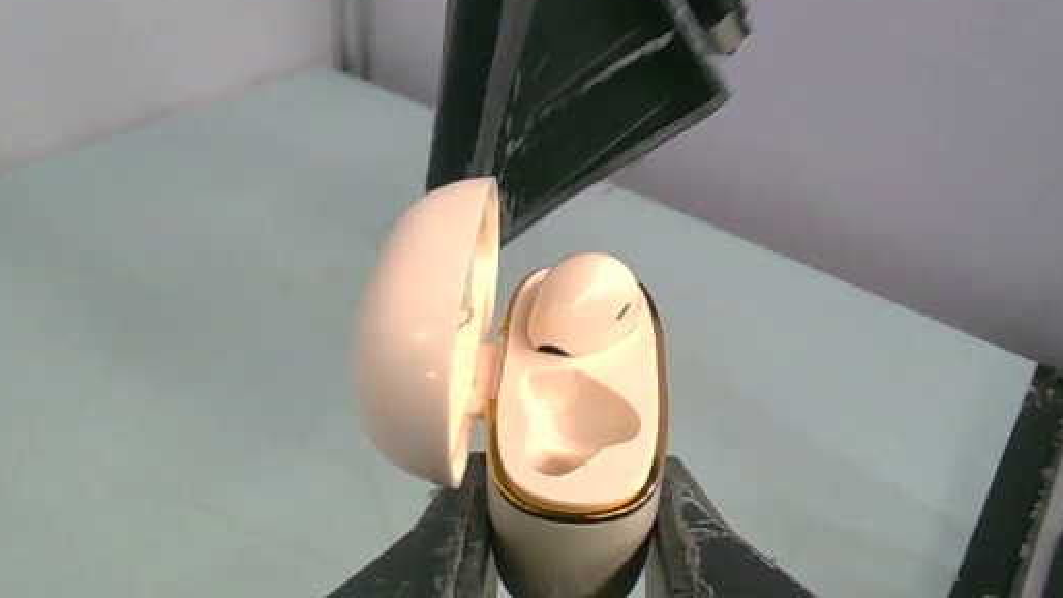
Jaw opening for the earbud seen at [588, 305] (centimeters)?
around 1.5 cm
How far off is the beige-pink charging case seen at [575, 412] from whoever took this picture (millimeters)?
around 116 mm
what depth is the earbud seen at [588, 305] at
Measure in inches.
around 4.8 in
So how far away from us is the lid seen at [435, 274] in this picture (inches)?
around 4.2 in
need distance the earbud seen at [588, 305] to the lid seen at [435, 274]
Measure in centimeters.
around 2.3 cm
